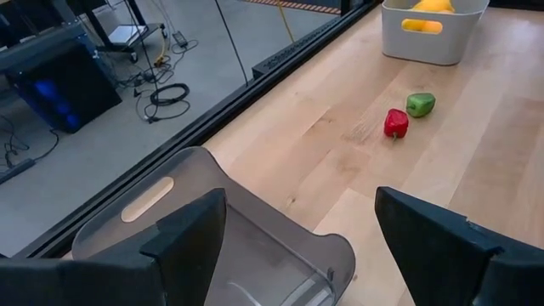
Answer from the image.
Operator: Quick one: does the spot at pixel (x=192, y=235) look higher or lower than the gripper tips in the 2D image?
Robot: Lower.
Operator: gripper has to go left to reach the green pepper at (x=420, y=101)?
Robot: No.
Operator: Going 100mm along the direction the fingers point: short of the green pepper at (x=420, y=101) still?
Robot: Yes.
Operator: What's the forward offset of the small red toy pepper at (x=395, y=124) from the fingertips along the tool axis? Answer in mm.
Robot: 235
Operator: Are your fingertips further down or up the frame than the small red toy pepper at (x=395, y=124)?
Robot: Down.
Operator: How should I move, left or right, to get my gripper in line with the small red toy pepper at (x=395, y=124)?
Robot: right
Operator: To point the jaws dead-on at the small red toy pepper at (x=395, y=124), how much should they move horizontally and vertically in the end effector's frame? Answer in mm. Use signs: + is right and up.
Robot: [138, -23]
